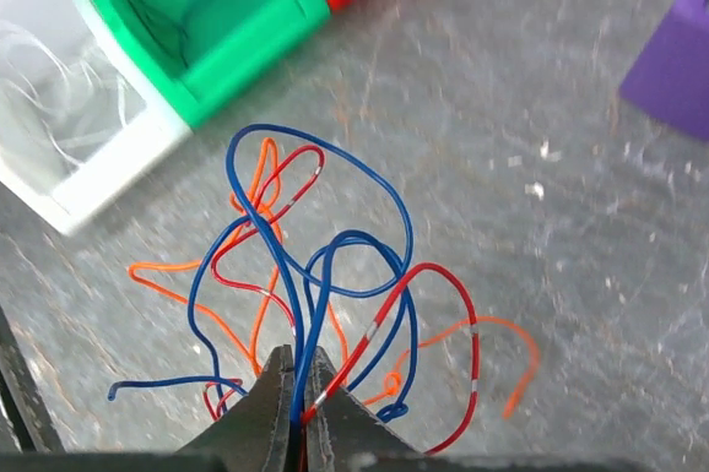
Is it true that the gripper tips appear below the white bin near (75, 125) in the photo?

yes

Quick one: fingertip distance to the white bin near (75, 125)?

371 millimeters

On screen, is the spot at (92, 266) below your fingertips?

no

